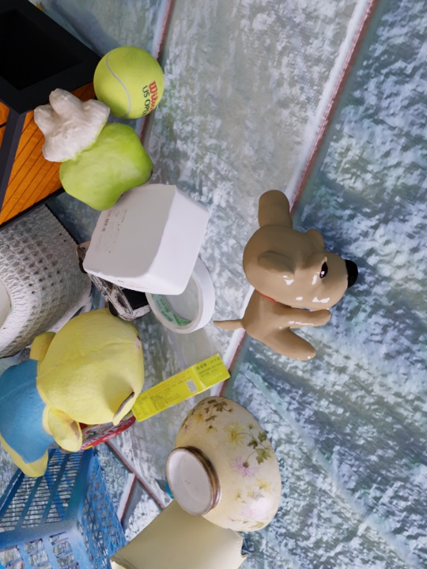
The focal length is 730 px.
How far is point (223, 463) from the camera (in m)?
0.723
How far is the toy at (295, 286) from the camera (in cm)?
58.8
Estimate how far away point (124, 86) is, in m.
0.642
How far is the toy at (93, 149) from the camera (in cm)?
66.7
